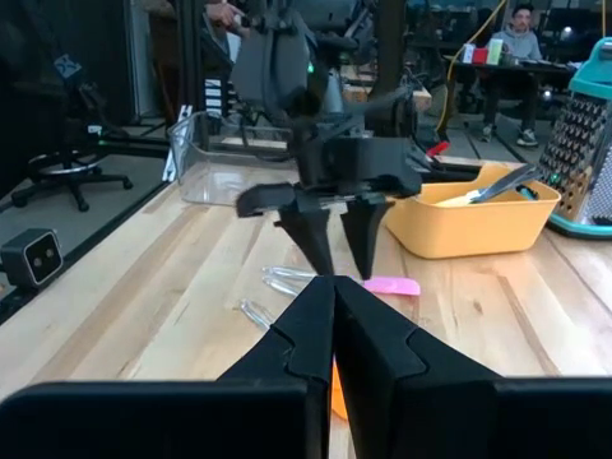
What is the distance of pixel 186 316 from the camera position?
1.284 ft

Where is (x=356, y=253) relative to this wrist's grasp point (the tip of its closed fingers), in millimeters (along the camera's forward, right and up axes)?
(290, 39, -4)

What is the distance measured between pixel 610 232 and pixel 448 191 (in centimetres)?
22.1

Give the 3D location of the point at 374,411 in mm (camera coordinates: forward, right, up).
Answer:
(74, 12, -32)

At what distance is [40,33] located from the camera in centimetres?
249.2

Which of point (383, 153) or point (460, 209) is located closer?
point (383, 153)

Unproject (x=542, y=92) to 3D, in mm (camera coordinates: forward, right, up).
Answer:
(3357, 1913, 1110)

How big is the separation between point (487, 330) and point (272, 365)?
38.7 cm

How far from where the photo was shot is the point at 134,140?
841mm

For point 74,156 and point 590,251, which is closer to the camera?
point 590,251

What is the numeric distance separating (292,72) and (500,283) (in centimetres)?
33.2

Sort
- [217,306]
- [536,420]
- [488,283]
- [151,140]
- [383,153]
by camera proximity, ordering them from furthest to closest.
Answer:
[151,140] > [488,283] > [217,306] > [383,153] > [536,420]

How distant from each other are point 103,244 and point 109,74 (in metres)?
3.425

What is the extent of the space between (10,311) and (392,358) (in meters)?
0.431

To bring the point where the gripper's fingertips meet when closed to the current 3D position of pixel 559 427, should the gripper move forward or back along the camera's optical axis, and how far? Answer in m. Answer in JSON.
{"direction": "back", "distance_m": 0.073}

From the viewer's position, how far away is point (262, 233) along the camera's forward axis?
1.805ft

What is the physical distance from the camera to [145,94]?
3.842 meters

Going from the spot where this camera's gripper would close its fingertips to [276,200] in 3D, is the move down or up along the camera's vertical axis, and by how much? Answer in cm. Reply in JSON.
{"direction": "up", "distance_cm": 4.3}

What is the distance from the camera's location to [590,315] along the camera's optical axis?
42.4cm

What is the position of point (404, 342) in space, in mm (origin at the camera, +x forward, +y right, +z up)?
(70, 17, -19)

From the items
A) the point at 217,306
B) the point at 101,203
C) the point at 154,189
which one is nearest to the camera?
the point at 217,306

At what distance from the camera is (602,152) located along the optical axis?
53.4cm

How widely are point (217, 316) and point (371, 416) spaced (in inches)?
13.36

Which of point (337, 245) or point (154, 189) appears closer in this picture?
point (337, 245)

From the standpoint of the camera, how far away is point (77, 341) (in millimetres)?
355

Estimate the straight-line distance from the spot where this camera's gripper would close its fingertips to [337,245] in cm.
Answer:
42.5

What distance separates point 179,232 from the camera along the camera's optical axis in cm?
53.7
